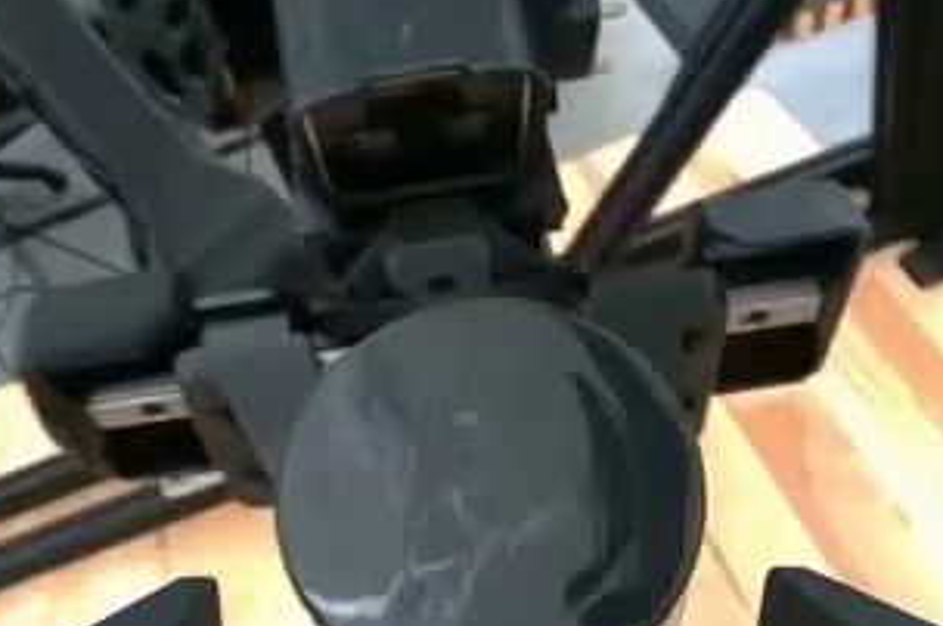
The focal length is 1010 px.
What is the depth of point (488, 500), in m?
0.11
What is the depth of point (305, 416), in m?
0.12
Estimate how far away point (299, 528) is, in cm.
11.0
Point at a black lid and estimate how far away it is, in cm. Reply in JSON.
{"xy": [488, 481], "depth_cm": 11.0}
